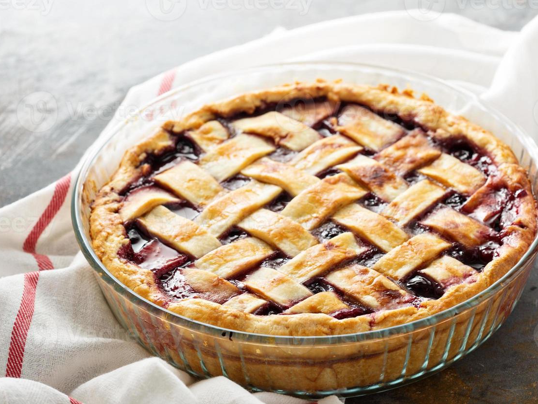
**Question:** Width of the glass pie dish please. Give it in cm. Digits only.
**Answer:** 23.6

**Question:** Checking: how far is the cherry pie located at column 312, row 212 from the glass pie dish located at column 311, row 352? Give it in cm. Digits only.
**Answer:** 11.4

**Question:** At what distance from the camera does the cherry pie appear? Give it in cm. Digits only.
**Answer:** 69.1

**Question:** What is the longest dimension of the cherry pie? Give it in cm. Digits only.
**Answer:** 25.6

